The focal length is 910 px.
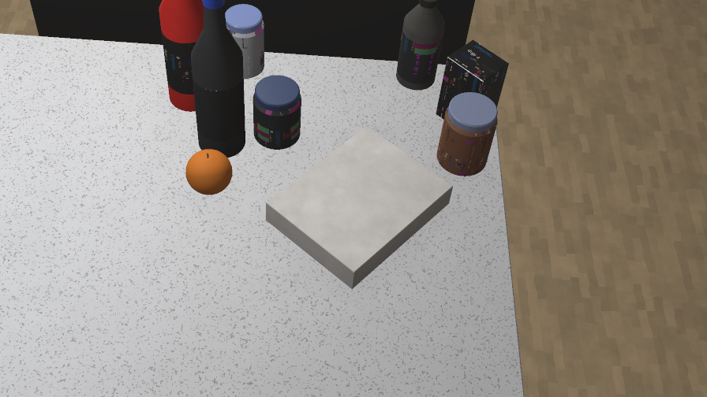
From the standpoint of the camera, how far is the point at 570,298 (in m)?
2.184

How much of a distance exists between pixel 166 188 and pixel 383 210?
340mm

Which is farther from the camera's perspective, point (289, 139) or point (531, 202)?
point (531, 202)

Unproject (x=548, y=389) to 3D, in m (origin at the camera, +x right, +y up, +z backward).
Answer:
(0.434, -0.426, -2.024)

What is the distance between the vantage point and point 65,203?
137.7 centimetres

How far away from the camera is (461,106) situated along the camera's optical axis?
140.0 centimetres

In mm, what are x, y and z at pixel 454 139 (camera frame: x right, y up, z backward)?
(156, 92, -1407)

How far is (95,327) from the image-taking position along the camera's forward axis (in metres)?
1.247

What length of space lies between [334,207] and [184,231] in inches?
8.96

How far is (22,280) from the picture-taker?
128.6 centimetres

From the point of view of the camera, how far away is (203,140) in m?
1.437

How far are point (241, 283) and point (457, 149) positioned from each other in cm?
39.5

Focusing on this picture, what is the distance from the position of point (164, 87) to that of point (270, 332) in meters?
0.516

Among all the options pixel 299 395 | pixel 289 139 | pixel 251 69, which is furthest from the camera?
pixel 251 69

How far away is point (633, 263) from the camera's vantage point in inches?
89.11

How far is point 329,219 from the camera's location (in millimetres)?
1338

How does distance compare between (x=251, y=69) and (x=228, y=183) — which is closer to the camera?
(x=228, y=183)
